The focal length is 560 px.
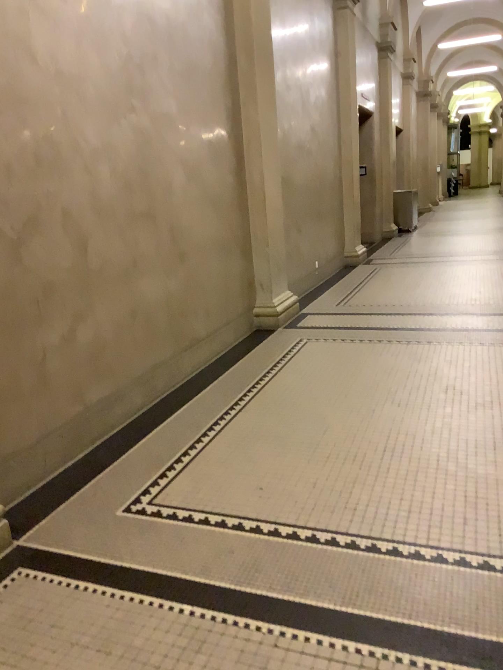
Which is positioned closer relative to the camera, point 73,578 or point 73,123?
point 73,578

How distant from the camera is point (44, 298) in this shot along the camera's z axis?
2.88 m

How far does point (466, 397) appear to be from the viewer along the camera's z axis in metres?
3.48

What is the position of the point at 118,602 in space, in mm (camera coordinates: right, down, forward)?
(-466, 966, 1957)

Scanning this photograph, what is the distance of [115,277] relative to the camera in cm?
345

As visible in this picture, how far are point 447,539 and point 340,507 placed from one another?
1.50 ft

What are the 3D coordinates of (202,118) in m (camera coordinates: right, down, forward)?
(-0.40, -1.71, 4.52)

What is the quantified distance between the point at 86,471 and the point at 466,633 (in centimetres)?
198

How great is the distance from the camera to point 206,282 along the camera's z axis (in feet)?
15.2

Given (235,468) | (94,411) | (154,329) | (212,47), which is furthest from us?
(212,47)

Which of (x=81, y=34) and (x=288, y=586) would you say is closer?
(x=288, y=586)

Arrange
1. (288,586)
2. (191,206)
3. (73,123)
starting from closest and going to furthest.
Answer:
(288,586)
(73,123)
(191,206)

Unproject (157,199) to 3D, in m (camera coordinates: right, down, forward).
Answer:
(-0.65, -0.90, 3.87)

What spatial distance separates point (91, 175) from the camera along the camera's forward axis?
320 centimetres

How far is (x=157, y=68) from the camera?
384cm

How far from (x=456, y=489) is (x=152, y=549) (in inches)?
53.1

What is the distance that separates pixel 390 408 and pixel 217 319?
191 cm

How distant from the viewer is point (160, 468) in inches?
115

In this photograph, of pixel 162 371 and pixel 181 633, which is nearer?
pixel 181 633

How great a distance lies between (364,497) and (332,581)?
1.92 feet

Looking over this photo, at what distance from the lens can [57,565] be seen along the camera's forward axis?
2.19 metres

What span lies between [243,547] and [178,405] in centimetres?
171

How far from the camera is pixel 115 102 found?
3.39m
